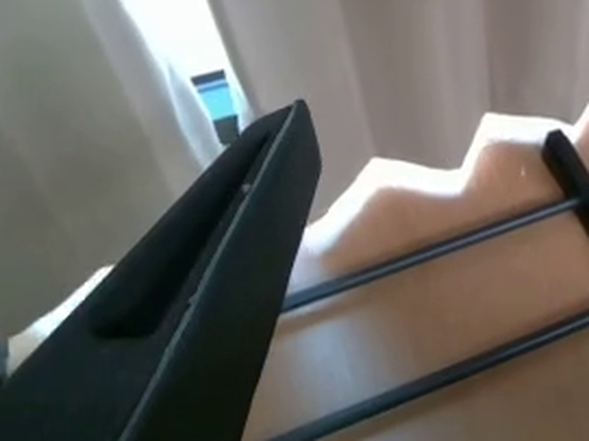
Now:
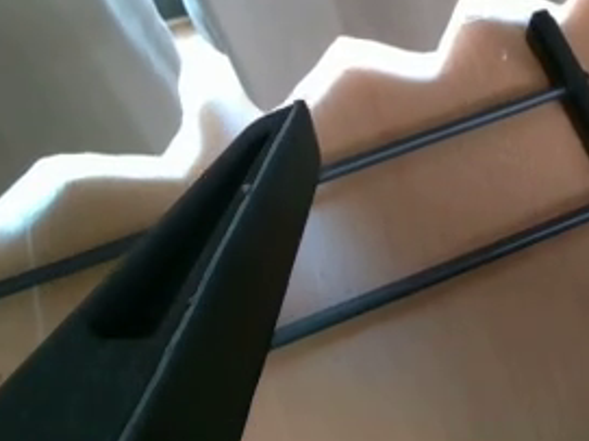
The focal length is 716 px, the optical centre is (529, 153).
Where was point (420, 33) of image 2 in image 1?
[445, 150]
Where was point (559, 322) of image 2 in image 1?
[577, 417]
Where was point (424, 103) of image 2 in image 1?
[448, 216]
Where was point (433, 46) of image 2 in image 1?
[457, 164]
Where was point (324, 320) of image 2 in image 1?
[344, 419]
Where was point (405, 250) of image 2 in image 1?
[429, 350]
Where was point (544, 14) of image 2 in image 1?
[558, 133]
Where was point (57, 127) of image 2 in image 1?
[119, 235]
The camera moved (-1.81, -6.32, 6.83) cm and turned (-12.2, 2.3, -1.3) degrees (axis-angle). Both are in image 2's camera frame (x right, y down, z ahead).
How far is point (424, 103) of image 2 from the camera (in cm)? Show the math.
In image 1: (448, 216)
Lens distortion: small
Without the rotation = (448, 216) rotated by (12.2, -2.3, 1.3) degrees = (419, 61)
Parallax in y = 61 − 103 = -42 px
Pixels from centre = 61 − 153 = -92 px
Depth = (focal length × move down − pixels from centre × move ahead) ÷ parallax = (716 × (-6.32) − (-92) × 6.83) ÷ (-42) = (-4525.12 − (-628.36)) ÷ (-42) = -3896.76 ÷ (-42) = 92.8 cm
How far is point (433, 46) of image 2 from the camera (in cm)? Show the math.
In image 1: (457, 164)
Lens distortion: small
Without the rotation = (457, 164) rotated by (12.2, -2.3, 1.3) degrees = (428, 7)
Parallax in y = 7 − 46 = -39 px
Pixels from centre = 7 − 153 = -146 px
Depth = (focal length × move down − pixels from centre × move ahead) ÷ parallax = (716 × (-6.32) − (-146) × 6.83) ÷ (-39) = (-4525.12 − (-997.18)) ÷ (-39) = -3527.94 ÷ (-39) = 90.5 cm
